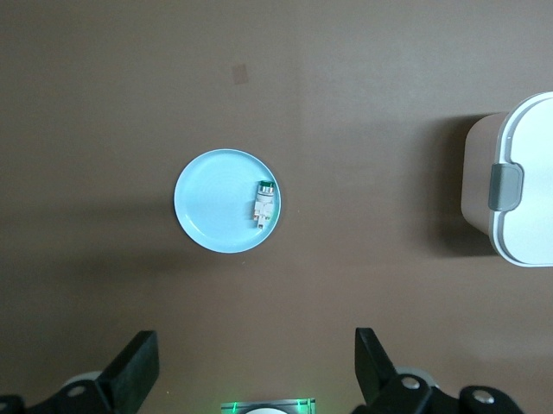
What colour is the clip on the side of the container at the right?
Grey
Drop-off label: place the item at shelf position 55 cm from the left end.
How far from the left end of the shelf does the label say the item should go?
The label says it should go 55 cm from the left end.
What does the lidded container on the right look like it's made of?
Plastic
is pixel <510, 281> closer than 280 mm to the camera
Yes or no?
no
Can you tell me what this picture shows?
A top-down view of a plain brownish-grey surface with a round light blue plate holding a small white and green item, a lidded white container at the right, and dark gripper parts along the bottom edge.
